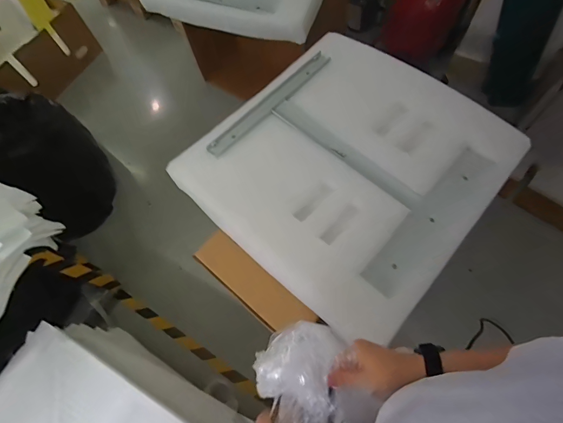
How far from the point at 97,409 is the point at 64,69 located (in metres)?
2.252

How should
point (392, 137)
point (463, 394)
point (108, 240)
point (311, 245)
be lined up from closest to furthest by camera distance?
point (463, 394)
point (311, 245)
point (392, 137)
point (108, 240)

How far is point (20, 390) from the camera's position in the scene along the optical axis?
98.8 cm

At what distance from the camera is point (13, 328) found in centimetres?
142.0

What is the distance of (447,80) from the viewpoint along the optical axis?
2418 millimetres

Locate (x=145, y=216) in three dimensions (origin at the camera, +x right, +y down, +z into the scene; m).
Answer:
(-0.753, 0.027, 1.859)

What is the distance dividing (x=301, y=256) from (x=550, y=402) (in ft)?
1.873

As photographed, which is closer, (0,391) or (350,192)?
(350,192)

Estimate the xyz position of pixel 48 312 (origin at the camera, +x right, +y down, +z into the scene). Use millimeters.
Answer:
(-1006, 437, 1461)

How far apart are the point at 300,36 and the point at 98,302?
52.79 inches

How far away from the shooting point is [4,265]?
0.845 metres

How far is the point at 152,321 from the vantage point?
1544 mm

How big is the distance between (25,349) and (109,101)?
193.3 cm

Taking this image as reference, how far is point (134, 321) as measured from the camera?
58.57 inches

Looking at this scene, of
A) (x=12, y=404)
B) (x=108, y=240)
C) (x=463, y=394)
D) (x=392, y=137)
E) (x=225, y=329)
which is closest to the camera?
(x=463, y=394)

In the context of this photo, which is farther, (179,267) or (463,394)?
(179,267)

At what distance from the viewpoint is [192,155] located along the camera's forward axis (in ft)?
2.949

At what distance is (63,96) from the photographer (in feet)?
7.610

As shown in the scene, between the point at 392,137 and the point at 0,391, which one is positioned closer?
the point at 392,137

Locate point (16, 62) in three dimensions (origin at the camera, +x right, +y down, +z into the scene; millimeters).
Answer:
(-1599, -901, 2043)

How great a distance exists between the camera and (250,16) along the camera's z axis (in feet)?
4.294

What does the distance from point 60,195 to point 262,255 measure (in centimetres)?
137.9

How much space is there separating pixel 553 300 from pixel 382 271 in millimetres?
1492
